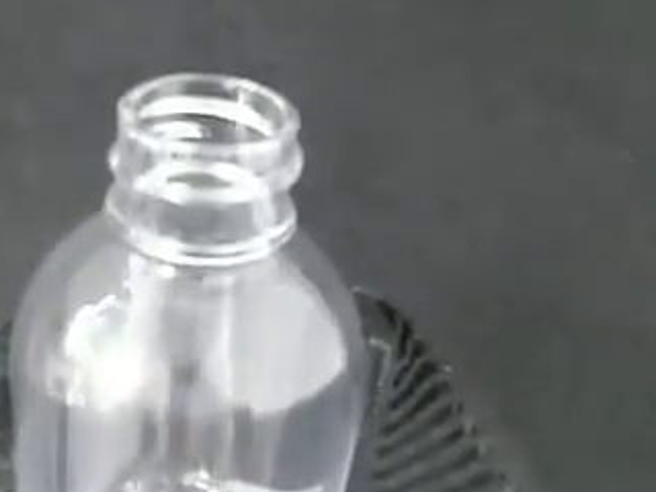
From where the picture was taken, the point at (x=536, y=1) is about 237 millimeters away.
Ranking the point at (x=542, y=454) and the point at (x=17, y=119) by depth, the farther comes out as the point at (x=542, y=454).
By my estimate, the point at (x=474, y=13) is 235 millimeters from the camera.
Seen from the camera, the point at (x=429, y=103) lies at a depth of 238 millimeters.
